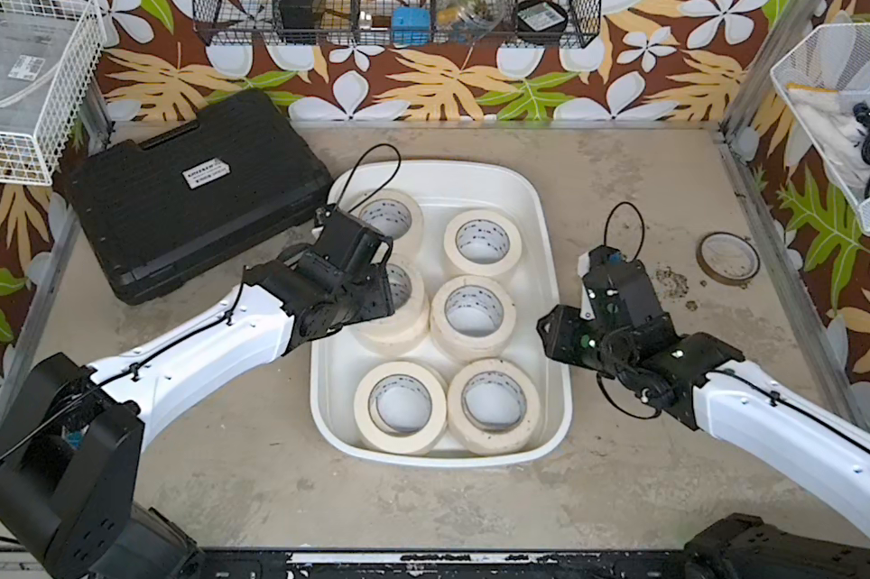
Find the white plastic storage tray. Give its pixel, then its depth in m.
(466, 365), 0.866 m
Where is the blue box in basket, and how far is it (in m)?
(411, 24), 0.969 m
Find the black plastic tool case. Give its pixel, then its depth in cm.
(180, 199), 105.1 cm
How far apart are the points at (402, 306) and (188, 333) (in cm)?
42.9
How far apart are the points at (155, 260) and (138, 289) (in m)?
0.048
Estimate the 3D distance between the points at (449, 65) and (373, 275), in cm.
51.6
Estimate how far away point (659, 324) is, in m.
0.667
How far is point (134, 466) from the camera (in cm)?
43.9
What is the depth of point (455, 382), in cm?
84.5
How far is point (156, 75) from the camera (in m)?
1.191
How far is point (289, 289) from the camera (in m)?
0.630
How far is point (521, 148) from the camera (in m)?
1.213
